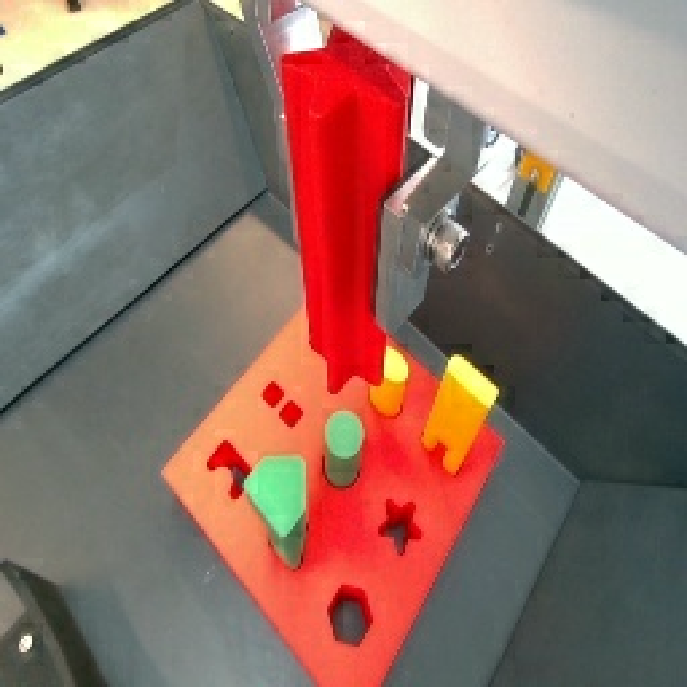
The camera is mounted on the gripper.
(1) Give the range difference of the point at 237,186 relative to the point at 366,205. Give it in centimetres. Answer in JSON.
Solution: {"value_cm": 46.4}
(2) Give the range difference of the board near 430,551 relative to the point at 288,81. Give it in centimetres. Answer in JSON.
Solution: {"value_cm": 24.8}
(3) Give the range difference of the point at 232,250 relative to the point at 57,232. Give it in centimetres. Answer in JSON.
Solution: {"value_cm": 8.7}
(4) Give the range difference of the point at 22,60 relative to the point at 653,607. Give it in centimetres. Answer in JSON.
Solution: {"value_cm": 160.5}
(5) Please give distance of the board near 430,551 from the point at 232,250. Give it in centimetres. Answer in JSON.
Solution: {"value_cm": 37.7}
(6) what is distance between the point at 22,60 and the point at 288,81
Give it in centimetres. Answer in JSON.
Solution: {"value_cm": 249.9}
(7) How far apart are the point at 366,205 and the point at 653,607 in real space, point to point, in centimetres? Answer in JSON.
Solution: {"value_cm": 36.1}
